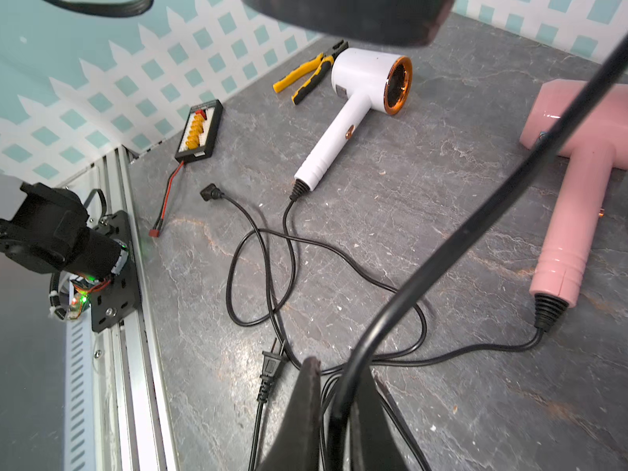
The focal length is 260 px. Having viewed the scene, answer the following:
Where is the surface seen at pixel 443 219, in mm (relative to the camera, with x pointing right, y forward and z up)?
(159, 313, 18)

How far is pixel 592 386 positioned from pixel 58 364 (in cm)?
61.2

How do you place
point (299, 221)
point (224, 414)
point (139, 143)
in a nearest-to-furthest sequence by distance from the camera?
point (224, 414), point (299, 221), point (139, 143)

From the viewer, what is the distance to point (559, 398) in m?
0.215

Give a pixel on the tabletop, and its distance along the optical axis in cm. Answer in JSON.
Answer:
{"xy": [488, 387], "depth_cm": 23.3}

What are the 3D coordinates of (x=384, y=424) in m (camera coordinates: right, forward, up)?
(0.018, 0.068, -0.045)

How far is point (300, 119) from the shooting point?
476 mm

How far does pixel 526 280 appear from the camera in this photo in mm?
260

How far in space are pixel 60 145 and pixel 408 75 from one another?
2.254 feet

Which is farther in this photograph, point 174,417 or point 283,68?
point 283,68

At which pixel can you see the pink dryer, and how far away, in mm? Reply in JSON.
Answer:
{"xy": [610, 122], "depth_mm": 243}

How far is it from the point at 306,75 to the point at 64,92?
456mm

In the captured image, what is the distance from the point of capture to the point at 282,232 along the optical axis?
377 millimetres

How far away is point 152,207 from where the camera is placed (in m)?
0.487

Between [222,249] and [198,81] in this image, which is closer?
[222,249]

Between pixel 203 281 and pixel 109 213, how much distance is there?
275mm

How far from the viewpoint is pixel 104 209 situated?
19.36 inches

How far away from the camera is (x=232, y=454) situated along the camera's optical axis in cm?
27.4

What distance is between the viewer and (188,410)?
0.308 meters
